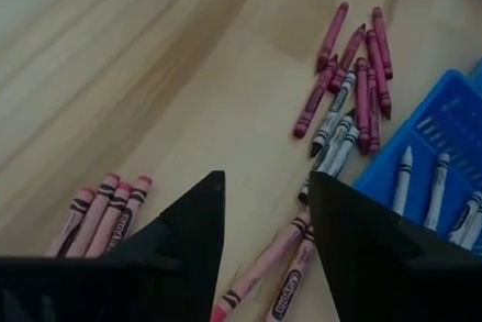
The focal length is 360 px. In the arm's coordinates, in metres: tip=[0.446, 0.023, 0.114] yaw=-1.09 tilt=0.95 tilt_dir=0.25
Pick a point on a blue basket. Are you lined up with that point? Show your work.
Blue basket: pixel (464, 168)
Where the gripper would land if lowered straight down: (195, 262)
Gap right in the image ≈ 0.206 m
Gap up in the image ≈ 0.080 m
Image right, in the arm's axes = (cos(yaw), sin(yaw)) = (cos(-1.09), sin(-1.09)) = (0.462, -0.887)
Image up, in the arm's axes = (-sin(yaw), cos(yaw)) = (0.887, 0.462)
Move = gap right * image right + gap up * image up = 0.206 * (0.462, -0.887) + 0.080 * (0.887, 0.462) = (0.166, -0.146) m
Goal = tip + move = (0.446, 0.023) + (0.166, -0.146) = (0.612, -0.123) m
Distance to move = sqrt(0.166^2 + (-0.146)^2) = 0.221 m
Lined up (within 0.02 m)? 0.221 >= 0.02, so no
